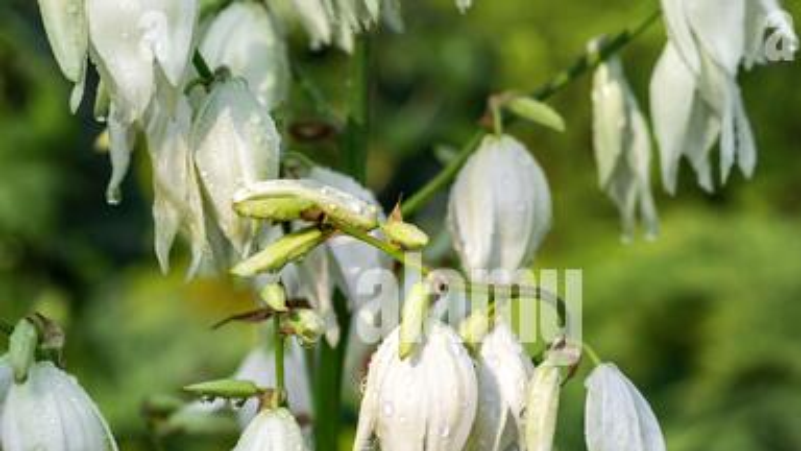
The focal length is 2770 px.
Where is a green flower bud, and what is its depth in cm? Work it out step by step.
Position in the image: (280, 253)
Edges: (234, 274), (324, 232)
Apparent span = √((324 - 234)² + (274 - 232)²) = 99 px
Real span ≈ 2.5 cm
Distance = focal length · real span / apparent span = 2770 · 2.5 / 99 = 69.9 cm
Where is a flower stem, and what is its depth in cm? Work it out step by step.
Position in the image: (510, 117)
Edges: (401, 209), (660, 11)
Apparent span = √((660 - 401)² + (209 - 11)²) = 326 px
Real span ≈ 9.5 cm
Distance = focal length · real span / apparent span = 2770 · 9.5 / 326 = 80.7 cm
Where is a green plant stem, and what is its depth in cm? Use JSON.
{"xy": [324, 353], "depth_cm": 81.7}
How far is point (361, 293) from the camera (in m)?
0.782
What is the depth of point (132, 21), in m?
0.691
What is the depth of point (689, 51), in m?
0.755
